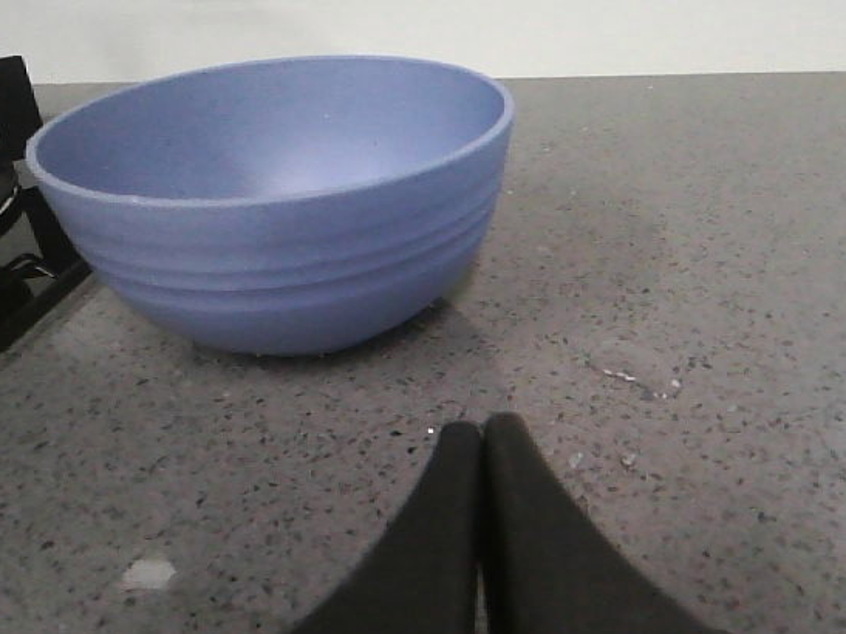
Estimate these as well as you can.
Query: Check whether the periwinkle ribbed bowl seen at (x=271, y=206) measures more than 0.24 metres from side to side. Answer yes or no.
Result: No.
